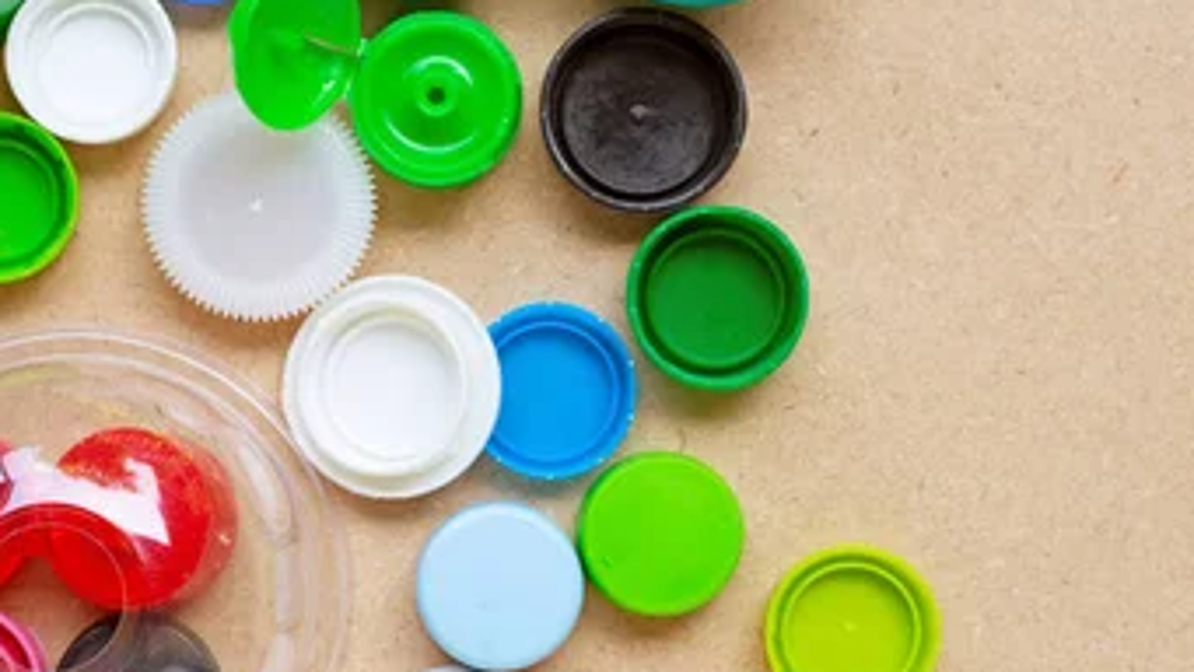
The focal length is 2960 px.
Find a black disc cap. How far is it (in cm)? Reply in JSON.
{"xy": [646, 110], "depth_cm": 51.8}
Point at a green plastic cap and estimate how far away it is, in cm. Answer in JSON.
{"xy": [719, 299], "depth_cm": 51.7}
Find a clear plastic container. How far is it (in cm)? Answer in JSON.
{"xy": [82, 593], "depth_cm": 51.2}
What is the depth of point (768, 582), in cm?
52.3
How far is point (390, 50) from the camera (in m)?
0.514
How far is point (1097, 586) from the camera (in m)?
0.524
